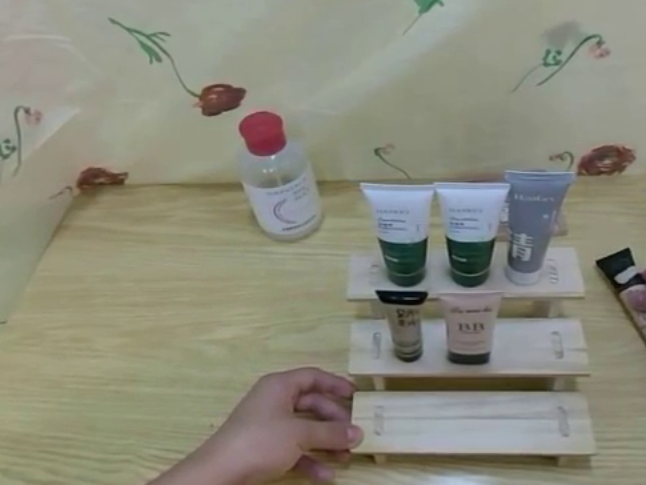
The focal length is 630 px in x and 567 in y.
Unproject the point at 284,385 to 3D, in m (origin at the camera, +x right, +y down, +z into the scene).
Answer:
(-0.030, 0.130, 0.560)

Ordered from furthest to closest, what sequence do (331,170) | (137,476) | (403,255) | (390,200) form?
(331,170)
(137,476)
(403,255)
(390,200)

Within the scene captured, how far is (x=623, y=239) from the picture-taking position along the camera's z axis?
67.2 centimetres

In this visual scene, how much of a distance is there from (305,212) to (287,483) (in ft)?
0.94

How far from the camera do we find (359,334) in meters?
0.58

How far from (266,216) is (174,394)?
215 millimetres

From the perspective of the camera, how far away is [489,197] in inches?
17.59

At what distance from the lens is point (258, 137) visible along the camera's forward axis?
61.6cm

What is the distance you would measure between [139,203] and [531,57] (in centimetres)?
52.3

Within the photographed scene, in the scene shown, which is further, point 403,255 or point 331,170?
point 331,170

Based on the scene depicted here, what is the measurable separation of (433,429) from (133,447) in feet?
0.91

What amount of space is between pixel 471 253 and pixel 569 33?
10.25 inches

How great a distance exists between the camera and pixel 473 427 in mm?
546

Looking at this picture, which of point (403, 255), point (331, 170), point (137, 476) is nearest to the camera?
point (403, 255)

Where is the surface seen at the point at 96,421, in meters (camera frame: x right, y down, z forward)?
(-0.208, 0.180, 0.651)

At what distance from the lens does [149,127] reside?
743 millimetres

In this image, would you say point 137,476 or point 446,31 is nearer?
point 446,31

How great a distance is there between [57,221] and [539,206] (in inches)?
23.88

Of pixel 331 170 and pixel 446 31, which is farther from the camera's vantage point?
pixel 331 170

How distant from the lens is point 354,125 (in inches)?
27.71

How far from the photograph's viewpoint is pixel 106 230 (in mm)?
804

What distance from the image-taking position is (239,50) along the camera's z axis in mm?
613

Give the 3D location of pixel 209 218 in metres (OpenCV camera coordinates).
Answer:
(-0.139, -0.034, 0.802)
